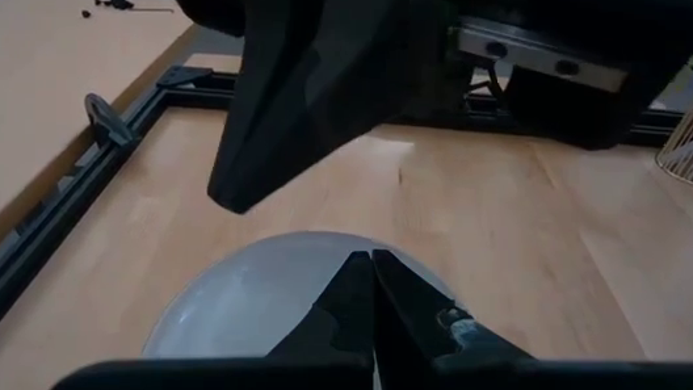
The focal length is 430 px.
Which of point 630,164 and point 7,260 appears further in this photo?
point 630,164

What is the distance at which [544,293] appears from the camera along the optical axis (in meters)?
0.355

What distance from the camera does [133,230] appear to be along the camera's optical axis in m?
0.372

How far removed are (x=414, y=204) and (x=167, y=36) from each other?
566 mm

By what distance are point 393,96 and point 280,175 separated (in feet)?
0.151

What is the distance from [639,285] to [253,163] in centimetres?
38.1

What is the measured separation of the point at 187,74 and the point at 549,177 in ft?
1.572

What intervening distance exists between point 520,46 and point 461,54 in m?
0.018

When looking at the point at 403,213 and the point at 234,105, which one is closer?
the point at 234,105

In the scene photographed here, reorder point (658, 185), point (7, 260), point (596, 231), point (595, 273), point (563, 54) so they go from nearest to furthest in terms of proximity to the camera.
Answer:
1. point (563, 54)
2. point (7, 260)
3. point (595, 273)
4. point (596, 231)
5. point (658, 185)

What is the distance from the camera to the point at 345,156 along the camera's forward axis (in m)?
0.486

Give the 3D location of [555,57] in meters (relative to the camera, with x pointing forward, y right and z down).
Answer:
(0.125, 0.061, -0.040)

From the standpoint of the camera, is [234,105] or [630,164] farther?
[630,164]

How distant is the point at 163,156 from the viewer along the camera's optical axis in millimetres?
460

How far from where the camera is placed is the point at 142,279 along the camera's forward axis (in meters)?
0.333

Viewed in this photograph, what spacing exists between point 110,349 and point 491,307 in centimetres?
28.3

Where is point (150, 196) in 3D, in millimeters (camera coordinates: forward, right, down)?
(409, -192, 1)

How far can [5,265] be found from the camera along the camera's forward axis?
0.314 metres

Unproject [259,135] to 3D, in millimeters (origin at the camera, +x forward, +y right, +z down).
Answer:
(128, -27, -18)

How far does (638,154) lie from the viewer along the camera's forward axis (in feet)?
1.775

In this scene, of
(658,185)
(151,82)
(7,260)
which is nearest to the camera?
(7,260)

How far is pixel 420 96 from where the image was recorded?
0.149 metres

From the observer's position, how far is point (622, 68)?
0.117 meters
